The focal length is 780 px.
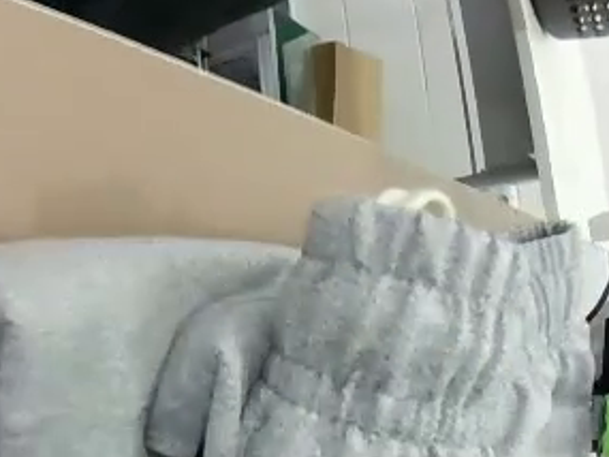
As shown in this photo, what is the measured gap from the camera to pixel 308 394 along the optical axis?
0.398 ft

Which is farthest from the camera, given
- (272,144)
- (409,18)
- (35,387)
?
(409,18)

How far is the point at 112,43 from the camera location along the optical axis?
0.175 meters

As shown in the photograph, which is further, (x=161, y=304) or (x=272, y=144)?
(x=272, y=144)

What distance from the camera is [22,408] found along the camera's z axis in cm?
11.4

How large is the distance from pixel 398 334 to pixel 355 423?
0.016 m

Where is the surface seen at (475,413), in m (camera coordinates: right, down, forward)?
(0.028, 0.029, 0.120)

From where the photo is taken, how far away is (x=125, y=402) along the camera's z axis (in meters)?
0.121

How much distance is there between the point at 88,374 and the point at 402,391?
0.163 feet

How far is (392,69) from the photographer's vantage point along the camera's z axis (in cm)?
192.2

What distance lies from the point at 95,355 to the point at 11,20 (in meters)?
0.074

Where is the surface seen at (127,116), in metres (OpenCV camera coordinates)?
(-0.041, -0.026, 0.175)

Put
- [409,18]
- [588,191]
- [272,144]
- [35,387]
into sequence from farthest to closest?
[409,18] → [588,191] → [272,144] → [35,387]

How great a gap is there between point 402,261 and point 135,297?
0.045 m

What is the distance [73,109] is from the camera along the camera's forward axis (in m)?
0.159

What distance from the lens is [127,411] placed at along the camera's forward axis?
0.121 meters

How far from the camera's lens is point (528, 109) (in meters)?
0.771

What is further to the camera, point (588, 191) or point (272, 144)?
point (588, 191)

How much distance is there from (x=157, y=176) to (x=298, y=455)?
88 millimetres

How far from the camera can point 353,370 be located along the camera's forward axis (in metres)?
0.121

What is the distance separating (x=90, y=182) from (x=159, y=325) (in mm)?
45

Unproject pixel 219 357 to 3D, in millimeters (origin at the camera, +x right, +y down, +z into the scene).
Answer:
(-14, 21, 125)

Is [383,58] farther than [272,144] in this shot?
Yes
